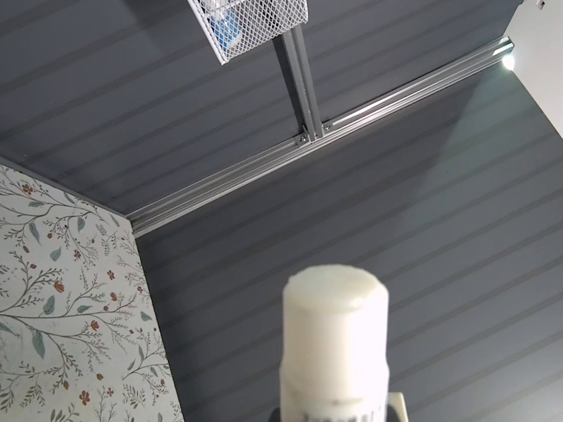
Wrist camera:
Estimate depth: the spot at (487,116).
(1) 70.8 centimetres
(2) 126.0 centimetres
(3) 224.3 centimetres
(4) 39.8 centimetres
1
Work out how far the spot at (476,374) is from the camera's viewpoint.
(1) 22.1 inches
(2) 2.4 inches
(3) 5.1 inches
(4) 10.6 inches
1
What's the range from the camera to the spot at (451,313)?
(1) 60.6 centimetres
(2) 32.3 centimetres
1
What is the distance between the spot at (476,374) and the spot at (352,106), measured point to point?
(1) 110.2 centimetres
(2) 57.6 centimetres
2
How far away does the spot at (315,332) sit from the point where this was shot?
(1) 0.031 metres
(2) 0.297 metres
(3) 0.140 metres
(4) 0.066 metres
4
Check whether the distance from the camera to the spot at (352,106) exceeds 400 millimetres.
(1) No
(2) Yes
2
